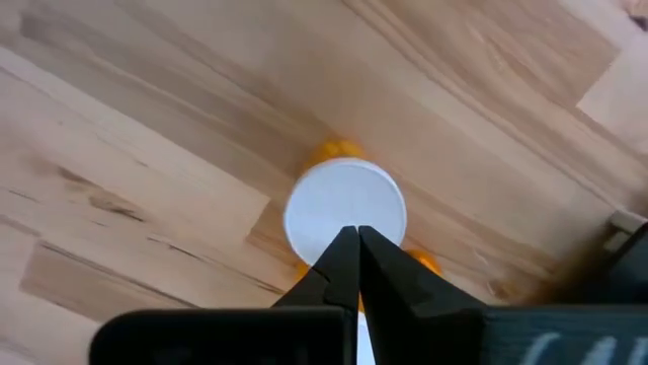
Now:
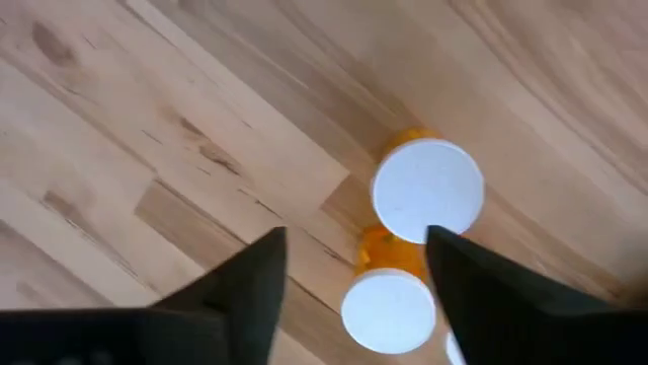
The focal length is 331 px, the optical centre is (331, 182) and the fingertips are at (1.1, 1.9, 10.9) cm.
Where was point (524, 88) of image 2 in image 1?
[437, 85]
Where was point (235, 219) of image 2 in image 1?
[148, 271]
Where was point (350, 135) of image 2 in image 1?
[263, 158]
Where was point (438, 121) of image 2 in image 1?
[357, 129]
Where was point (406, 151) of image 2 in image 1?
[314, 176]
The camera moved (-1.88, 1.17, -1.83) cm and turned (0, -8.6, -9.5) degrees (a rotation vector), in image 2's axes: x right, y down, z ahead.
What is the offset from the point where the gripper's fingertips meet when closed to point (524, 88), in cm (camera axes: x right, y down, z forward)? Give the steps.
Match in image 1: (437, 85)
Lens distortion: small, but there's too little parallax to triangulate reliably
Estimated depth ~ 17.7 cm
Right of the camera = (x - centre x) * depth / focal length = (524 - 331) * 17.7 / 331 = 10.3 cm
Down from the camera = (y - centre y) * depth / focal length = (88 - 182) * 17.7 / 331 = -5.0 cm
From the fingertips = (right, down, depth) - fingertips = (10.3, -5.0, 17.7) - (1.1, 1.9, 10.9) = (9.2, -6.9, 6.8) cm
Is that point where the fingertips would close? no
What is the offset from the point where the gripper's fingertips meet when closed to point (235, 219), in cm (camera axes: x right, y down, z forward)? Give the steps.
Match in image 1: (148, 271)
Lens distortion: small
Without the rotation = (148, 271) rotated by (0, 8.6, 9.5) degrees = (197, 240)
Parallax in x = 197 - 235 = -38 px
Pixels from centre = 197 - 331 = -134 px
Depth = (focal length * move right - pixels from centre * move ahead) / parallax = (331 * (-1.88) - (-134) * (-1.83)) / (-38) = (-622.28 - 245.22) / (-38) = -867.5 / (-38) = 22.8 cm
Right of the camera = (x - centre x) * depth / focal length = (235 - 331) * 22.8 / 331 = -6.6 cm
Down from the camera = (y - centre y) * depth / focal length = (219 - 182) * 22.8 / 331 = 2.5 cm
From the fingertips = (right, down, depth) - fingertips = (-6.6, 2.5, 22.8) - (1.1, 1.9, 10.9) = (-7.7, 0.6, 11.9) cm
Is that point where the fingertips would close? no
